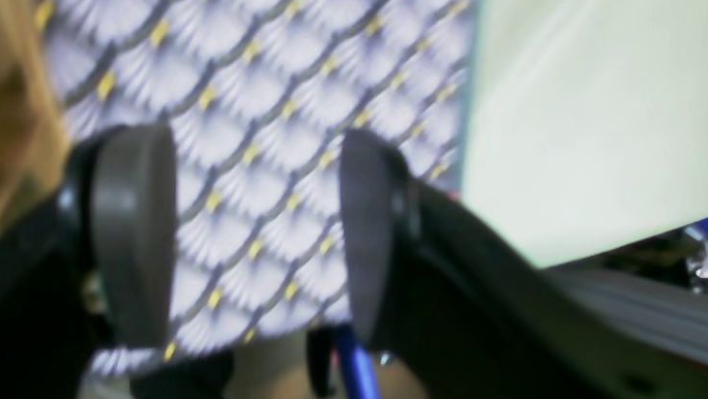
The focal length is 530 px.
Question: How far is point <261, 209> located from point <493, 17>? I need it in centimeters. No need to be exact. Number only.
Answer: 17

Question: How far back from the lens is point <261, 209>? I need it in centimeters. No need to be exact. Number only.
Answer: 22

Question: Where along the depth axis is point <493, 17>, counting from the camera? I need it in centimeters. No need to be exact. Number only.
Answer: 30

